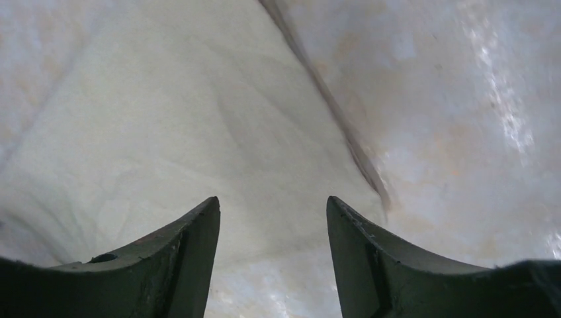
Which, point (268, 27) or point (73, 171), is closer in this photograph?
point (268, 27)

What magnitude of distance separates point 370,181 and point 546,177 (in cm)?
9.9

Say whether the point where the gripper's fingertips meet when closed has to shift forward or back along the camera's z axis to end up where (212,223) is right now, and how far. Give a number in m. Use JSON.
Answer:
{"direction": "back", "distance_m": 0.024}

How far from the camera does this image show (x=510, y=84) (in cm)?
15.4

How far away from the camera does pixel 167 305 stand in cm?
7.5

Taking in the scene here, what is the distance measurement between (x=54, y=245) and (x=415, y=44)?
549mm

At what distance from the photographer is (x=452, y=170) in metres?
0.182

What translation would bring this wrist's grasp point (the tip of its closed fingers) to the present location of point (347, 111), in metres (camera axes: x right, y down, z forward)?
(0.049, -0.054, 0.044)

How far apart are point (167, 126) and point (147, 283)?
215 mm

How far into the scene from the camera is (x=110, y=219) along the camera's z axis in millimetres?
352

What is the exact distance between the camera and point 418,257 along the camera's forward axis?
73 mm

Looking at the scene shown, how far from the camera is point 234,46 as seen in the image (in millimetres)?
204

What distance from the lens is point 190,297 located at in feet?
0.308

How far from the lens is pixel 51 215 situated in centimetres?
40.7

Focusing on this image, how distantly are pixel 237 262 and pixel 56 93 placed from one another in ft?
0.851

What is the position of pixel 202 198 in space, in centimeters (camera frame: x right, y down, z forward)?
(-7.6, 3.6, 27.6)

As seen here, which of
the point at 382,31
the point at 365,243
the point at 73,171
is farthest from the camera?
the point at 73,171

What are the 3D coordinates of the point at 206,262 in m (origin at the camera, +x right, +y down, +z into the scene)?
(-0.030, 0.041, 0.116)

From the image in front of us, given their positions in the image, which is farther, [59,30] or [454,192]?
[59,30]

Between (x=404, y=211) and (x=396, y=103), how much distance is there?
0.078 metres

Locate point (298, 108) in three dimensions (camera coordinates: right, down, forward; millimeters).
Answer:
(13, -37, 205)

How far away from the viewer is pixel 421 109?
17.5 cm

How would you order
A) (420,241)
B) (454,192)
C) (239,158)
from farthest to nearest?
1. (239,158)
2. (420,241)
3. (454,192)

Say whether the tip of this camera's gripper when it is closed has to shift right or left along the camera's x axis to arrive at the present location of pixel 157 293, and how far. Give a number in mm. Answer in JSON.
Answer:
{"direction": "left", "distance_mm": 26}

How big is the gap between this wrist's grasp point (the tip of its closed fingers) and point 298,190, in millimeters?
85

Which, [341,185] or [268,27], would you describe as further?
[341,185]

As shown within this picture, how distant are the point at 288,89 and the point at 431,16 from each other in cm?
9.5
